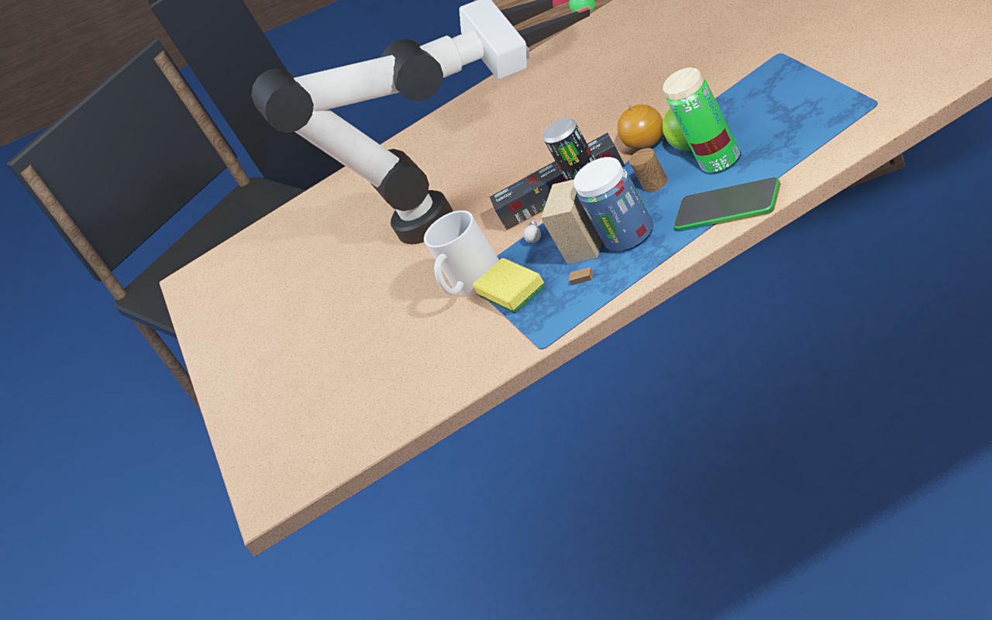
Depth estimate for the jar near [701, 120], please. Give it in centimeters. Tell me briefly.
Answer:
About 266 cm.
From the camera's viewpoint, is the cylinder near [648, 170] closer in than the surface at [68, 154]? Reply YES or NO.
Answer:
YES
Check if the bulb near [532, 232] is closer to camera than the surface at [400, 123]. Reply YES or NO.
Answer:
YES
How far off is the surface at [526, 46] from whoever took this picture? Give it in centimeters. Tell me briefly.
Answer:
285 cm from the camera.
